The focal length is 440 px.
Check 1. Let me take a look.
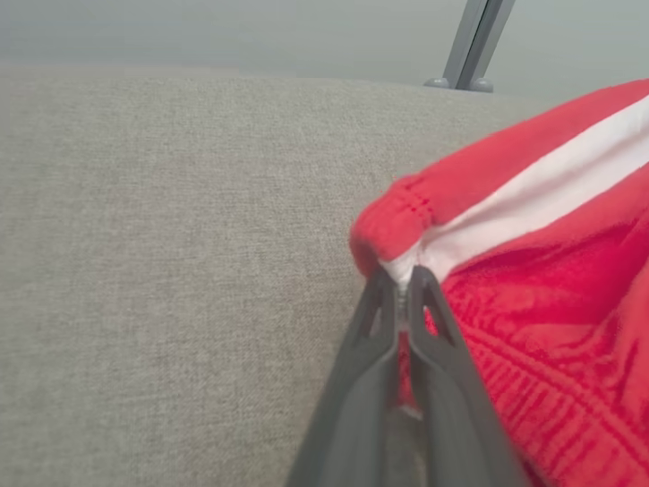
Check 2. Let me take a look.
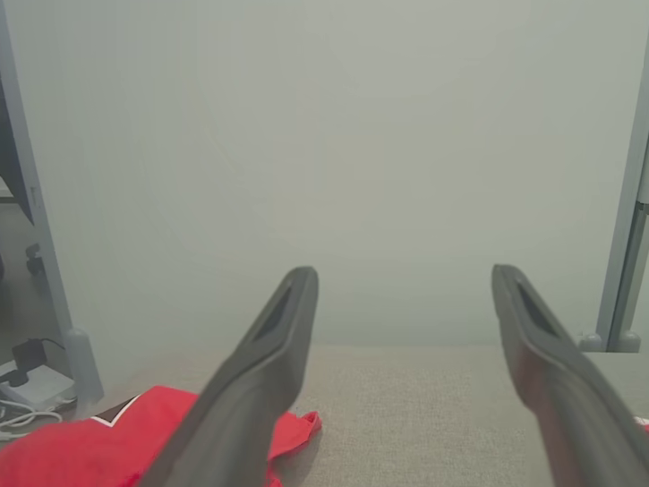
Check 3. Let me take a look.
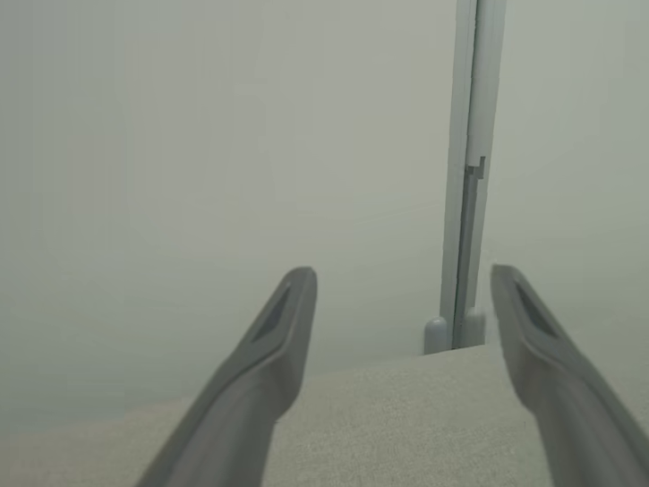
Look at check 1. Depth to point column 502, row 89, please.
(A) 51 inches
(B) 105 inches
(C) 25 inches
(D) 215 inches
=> C
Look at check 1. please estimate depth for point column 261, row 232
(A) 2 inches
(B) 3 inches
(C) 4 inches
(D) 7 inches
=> D
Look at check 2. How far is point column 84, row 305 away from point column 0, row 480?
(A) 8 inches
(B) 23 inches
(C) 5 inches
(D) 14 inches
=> B
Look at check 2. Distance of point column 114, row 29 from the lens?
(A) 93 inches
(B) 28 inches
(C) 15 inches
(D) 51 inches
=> B
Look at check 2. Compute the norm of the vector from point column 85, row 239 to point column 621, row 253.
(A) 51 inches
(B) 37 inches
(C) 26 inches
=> B
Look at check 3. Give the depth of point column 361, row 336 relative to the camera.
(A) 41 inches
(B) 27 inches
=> B
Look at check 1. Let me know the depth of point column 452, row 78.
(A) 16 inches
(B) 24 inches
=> B
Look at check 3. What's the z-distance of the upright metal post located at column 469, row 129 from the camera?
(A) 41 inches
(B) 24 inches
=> B
